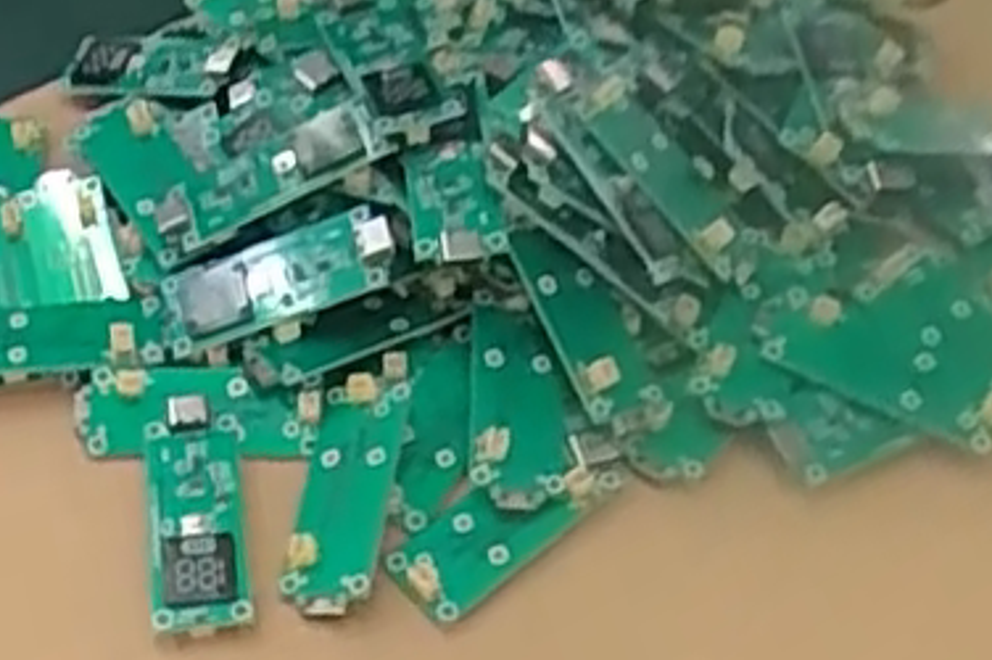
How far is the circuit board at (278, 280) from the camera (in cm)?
31.4
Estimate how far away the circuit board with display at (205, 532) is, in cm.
29.4
